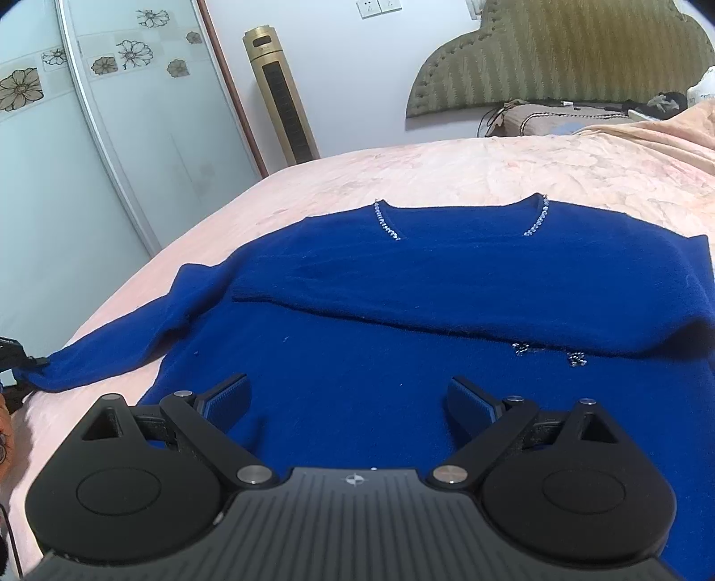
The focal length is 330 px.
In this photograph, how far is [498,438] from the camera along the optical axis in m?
0.07

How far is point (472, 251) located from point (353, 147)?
1317mm

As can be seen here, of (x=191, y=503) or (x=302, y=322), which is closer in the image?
(x=191, y=503)

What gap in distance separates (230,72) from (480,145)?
52.18 inches

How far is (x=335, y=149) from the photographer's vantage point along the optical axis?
1.41 meters

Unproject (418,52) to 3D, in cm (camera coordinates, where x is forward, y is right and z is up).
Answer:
(106.1, 26.7, 100.5)

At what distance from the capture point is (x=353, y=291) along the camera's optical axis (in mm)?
248

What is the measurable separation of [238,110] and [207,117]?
226mm

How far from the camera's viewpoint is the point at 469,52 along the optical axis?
0.98m

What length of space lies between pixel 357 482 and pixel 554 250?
23.4 cm

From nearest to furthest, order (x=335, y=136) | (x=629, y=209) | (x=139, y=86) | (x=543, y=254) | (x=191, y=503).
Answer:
1. (x=191, y=503)
2. (x=543, y=254)
3. (x=629, y=209)
4. (x=139, y=86)
5. (x=335, y=136)

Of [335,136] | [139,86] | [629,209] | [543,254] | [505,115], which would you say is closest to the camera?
[543,254]

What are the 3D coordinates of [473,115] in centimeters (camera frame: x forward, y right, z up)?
(117.4, 50.3, 77.4)

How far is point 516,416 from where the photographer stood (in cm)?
7.9

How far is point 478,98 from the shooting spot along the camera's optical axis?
1.10 meters

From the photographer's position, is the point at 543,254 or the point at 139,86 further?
the point at 139,86

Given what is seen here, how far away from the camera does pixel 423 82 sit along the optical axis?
1.12m

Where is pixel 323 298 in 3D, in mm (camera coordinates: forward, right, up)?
(250, -22, 1)

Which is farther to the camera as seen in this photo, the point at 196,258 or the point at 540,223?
the point at 196,258

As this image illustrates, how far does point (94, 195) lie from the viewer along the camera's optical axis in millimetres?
708

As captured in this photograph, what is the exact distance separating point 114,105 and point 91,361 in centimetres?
90.1

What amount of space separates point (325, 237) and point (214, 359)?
0.17m

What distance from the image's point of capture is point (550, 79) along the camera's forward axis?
0.95 metres
